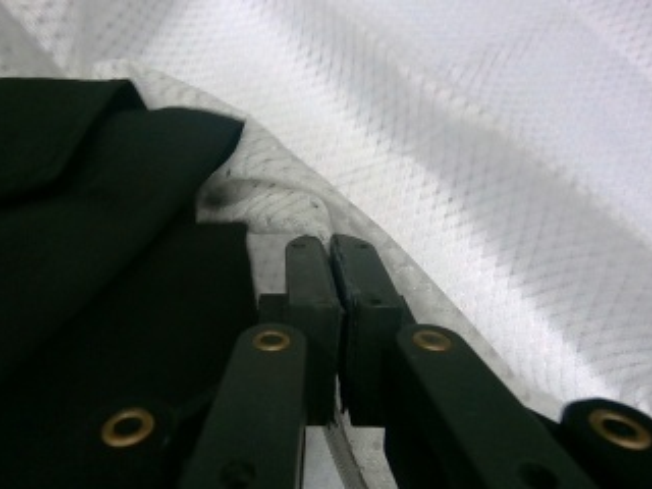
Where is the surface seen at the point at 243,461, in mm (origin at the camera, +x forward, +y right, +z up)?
(49, -9, -24)

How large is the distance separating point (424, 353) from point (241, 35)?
209mm

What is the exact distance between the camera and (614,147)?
9.08 inches

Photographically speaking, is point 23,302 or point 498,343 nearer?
point 23,302

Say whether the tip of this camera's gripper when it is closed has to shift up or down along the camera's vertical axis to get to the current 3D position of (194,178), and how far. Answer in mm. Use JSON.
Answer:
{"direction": "up", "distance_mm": 31}

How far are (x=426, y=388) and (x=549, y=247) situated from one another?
158 millimetres

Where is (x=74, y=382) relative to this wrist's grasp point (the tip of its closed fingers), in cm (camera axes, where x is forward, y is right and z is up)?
(0.2, -6.8, -3.1)

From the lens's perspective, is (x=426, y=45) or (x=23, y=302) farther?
(x=426, y=45)

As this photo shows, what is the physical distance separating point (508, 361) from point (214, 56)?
0.655 ft

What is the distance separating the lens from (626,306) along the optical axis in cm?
19.1

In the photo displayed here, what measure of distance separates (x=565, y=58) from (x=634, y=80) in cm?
3.6

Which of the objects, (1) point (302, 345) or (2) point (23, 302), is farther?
(2) point (23, 302)

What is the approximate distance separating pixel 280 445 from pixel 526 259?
17.6cm

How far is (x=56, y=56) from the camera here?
19.8 centimetres

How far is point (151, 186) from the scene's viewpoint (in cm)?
15.5

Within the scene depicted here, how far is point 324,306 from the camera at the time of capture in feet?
0.254

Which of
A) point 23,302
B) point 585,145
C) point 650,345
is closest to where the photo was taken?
point 23,302

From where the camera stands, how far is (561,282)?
19.7 centimetres

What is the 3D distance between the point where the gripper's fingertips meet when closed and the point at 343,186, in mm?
99

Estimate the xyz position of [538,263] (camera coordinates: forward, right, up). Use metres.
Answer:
(0.199, 0.091, -0.008)

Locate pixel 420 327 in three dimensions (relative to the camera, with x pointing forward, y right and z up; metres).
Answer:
(0.077, 0.016, -0.014)

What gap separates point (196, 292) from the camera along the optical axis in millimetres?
147

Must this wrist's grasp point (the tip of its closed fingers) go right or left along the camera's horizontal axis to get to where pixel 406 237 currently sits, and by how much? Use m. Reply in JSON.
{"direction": "right", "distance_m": 0.036}

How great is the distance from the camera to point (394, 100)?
8.27 inches

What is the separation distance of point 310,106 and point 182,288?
11.5 centimetres

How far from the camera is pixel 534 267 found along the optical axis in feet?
0.655

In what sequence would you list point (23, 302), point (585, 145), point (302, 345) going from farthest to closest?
point (585, 145), point (23, 302), point (302, 345)
